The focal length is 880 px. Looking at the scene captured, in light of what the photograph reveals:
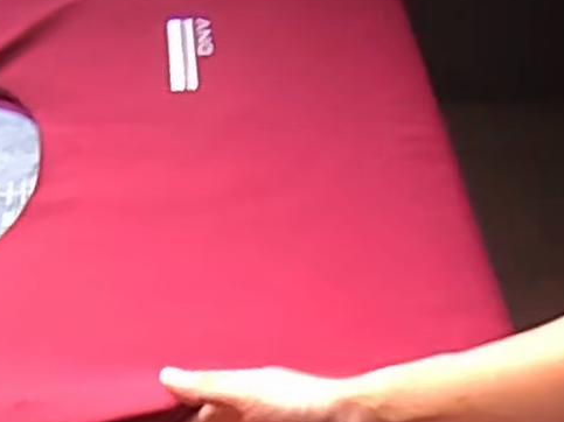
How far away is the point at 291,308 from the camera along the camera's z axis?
0.60 metres

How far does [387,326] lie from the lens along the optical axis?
1.941 ft

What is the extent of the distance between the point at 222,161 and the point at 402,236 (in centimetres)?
15.0

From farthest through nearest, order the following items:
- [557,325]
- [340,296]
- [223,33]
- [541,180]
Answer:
[541,180], [223,33], [340,296], [557,325]

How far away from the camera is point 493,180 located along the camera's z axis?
1250mm

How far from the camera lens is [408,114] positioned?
2.332 feet

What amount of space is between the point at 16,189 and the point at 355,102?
0.920ft

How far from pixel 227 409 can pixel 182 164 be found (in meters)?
0.23

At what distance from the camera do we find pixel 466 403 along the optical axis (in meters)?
0.48

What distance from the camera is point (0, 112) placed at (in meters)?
0.70

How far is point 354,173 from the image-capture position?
0.68 m

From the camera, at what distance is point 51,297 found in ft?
1.92

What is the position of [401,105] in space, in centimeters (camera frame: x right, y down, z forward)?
(9.8, -8.7, 72.2)

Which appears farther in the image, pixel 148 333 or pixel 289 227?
pixel 289 227

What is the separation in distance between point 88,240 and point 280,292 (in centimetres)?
14.0

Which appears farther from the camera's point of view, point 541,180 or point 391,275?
point 541,180

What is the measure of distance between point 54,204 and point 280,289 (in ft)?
0.58

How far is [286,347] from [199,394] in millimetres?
87

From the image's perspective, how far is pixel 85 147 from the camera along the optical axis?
2.228ft

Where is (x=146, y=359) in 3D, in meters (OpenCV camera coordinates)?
(-0.086, 0.094, 0.559)

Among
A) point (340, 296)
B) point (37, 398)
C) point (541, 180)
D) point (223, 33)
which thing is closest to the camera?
point (37, 398)

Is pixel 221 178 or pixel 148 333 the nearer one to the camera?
pixel 148 333

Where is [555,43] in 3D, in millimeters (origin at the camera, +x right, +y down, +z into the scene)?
(323, -198, 1034)
